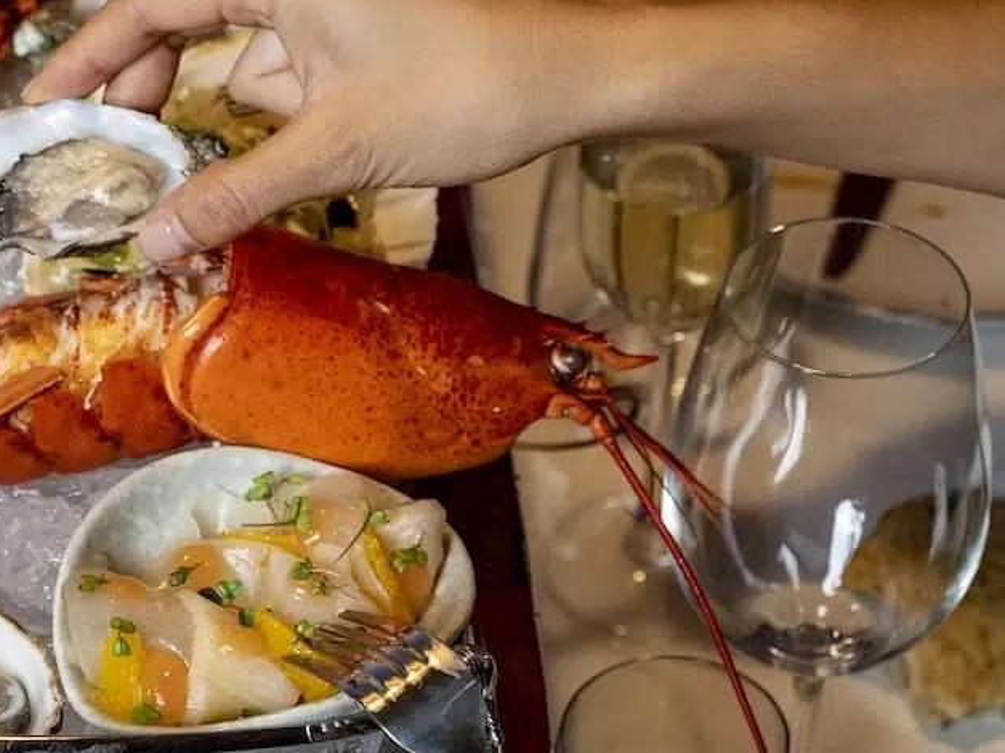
point (x=161, y=551) vs the wine glass at (x=654, y=274) nearer camera	point (x=161, y=551)
camera depth of point (x=779, y=537)	114.9 cm
the small ceramic dish at (x=197, y=516) depth (from camera)	114.2 cm
